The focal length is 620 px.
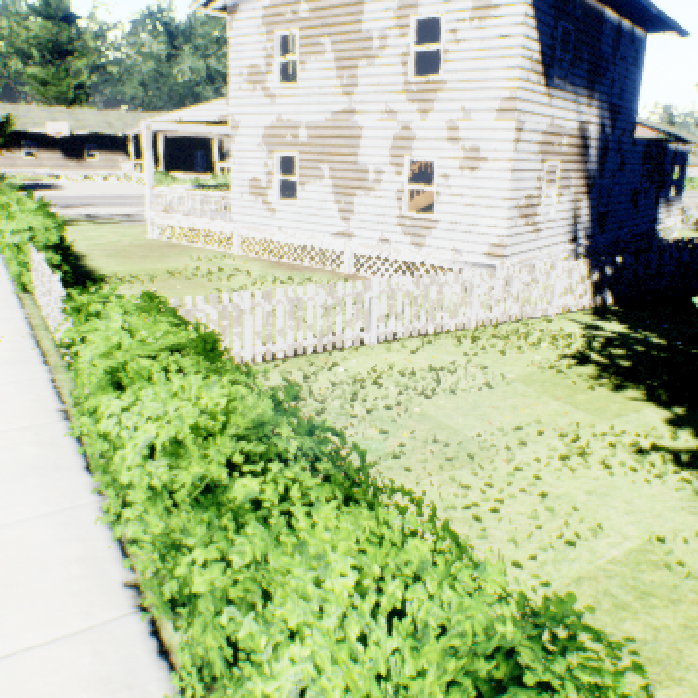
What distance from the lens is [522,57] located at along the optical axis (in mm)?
13892

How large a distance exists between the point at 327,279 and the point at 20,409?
33.2 feet

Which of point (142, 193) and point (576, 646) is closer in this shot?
point (576, 646)

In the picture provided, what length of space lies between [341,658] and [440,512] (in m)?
4.23

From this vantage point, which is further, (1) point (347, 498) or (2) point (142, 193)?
(2) point (142, 193)

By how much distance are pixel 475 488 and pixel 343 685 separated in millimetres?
4745

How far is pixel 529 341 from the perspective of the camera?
1231cm

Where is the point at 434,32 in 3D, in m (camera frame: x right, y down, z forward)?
(2.81, -10.32, 19.38)

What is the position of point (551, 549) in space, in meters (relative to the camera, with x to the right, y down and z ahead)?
(1.91, 1.85, 5.88)

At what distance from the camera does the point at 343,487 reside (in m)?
3.70

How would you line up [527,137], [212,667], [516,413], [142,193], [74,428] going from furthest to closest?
[142,193] → [527,137] → [516,413] → [74,428] → [212,667]

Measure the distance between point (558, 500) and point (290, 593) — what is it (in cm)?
476

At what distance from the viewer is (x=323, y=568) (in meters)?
2.61

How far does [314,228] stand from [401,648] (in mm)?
17429

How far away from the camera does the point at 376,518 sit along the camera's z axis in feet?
10.6

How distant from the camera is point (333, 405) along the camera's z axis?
8967mm

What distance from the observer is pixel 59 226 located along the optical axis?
14.8m

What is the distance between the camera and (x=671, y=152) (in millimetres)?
26513

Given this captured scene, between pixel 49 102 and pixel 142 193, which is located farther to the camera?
pixel 49 102

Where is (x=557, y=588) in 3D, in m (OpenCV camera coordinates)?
(1.79, 2.02, 5.37)

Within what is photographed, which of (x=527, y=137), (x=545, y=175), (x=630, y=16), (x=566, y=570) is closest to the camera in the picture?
(x=566, y=570)

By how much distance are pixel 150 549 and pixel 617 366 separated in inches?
344

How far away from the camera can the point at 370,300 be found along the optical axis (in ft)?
38.0
